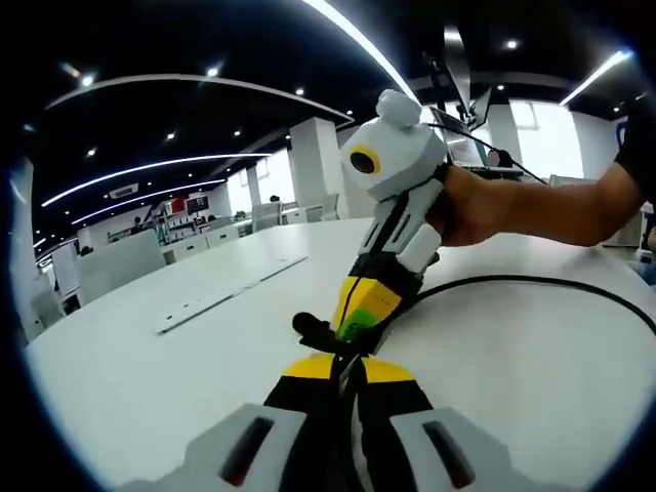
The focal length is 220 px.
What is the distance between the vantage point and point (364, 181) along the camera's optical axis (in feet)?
0.61

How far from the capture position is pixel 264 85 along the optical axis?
2.24m

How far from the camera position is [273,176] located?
18.588 feet

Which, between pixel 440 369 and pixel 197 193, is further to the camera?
pixel 197 193

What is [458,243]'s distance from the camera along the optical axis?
184 mm

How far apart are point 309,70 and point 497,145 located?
3.87m

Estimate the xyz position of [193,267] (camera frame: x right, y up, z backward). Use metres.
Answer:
(-0.433, -0.042, -0.519)

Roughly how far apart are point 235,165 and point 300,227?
6.09 meters

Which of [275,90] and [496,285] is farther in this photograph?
[275,90]

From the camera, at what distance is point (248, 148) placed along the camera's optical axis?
15.738 feet

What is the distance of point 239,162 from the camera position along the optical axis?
18.036ft

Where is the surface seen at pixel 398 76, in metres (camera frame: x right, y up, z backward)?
(0.798, 2.525, -2.268)

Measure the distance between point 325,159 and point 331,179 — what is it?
1.485 feet

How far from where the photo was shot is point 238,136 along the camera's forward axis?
13.055 ft

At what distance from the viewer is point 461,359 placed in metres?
0.11

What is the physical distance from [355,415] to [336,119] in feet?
17.41

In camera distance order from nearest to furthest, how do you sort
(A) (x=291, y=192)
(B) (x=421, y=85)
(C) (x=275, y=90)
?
1. (C) (x=275, y=90)
2. (B) (x=421, y=85)
3. (A) (x=291, y=192)
